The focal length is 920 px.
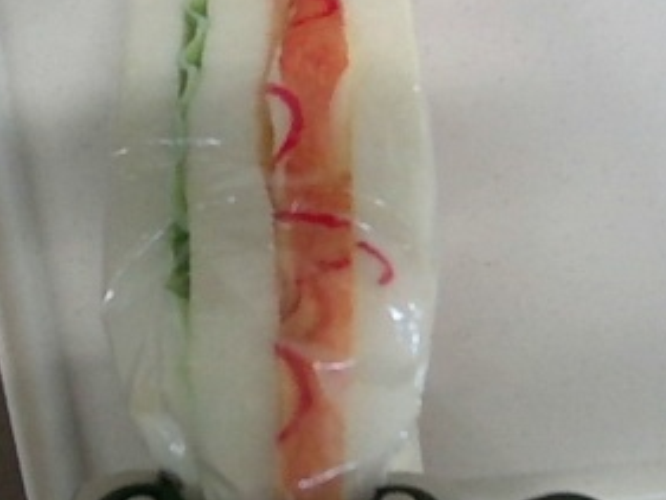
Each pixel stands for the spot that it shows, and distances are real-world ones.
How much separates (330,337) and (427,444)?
11.1 cm

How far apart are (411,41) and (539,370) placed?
108mm

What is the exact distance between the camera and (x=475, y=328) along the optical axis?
22.4 centimetres

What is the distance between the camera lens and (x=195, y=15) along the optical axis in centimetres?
16.0

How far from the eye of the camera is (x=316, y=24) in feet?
0.487

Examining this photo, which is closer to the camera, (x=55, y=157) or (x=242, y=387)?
(x=242, y=387)

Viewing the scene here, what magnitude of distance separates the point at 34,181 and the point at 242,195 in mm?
96

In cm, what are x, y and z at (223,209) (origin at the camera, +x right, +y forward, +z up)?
(-1.7, 14.1, 0.6)

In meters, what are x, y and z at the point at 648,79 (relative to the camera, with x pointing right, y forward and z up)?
(0.071, 0.204, 0.039)

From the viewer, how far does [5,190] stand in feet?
0.717

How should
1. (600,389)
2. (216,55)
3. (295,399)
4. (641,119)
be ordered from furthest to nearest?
1. (600,389)
2. (641,119)
3. (216,55)
4. (295,399)

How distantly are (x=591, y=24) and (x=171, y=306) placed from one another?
0.117m

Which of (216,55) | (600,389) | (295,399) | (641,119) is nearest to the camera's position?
(295,399)

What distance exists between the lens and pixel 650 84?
204 mm

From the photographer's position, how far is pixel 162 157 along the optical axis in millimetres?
150

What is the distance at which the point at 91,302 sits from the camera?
0.226m

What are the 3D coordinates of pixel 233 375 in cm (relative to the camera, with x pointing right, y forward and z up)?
(-1.4, 13.3, -1.7)

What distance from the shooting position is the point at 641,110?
206mm

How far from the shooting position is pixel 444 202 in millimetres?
215

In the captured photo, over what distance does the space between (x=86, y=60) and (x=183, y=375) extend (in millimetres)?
101

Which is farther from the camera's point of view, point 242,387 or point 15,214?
point 15,214

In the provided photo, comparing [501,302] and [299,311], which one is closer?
[299,311]

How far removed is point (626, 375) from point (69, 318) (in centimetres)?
13.5
